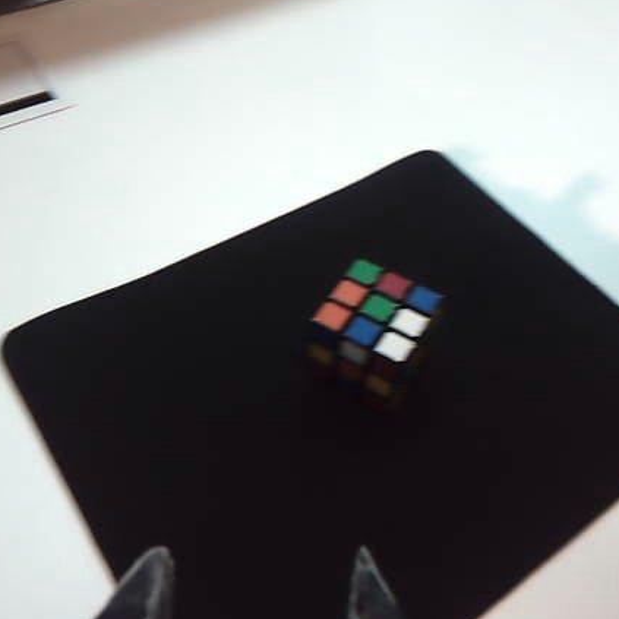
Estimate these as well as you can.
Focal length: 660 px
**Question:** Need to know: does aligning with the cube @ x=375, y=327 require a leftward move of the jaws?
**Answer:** no

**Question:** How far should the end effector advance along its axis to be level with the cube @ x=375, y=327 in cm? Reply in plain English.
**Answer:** Roughly 25.1 centimeters.

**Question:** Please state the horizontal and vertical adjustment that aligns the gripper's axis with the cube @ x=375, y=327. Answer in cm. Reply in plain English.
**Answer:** The gripper should go 3.4 centimeters to the right and 10.5 centimeters down.

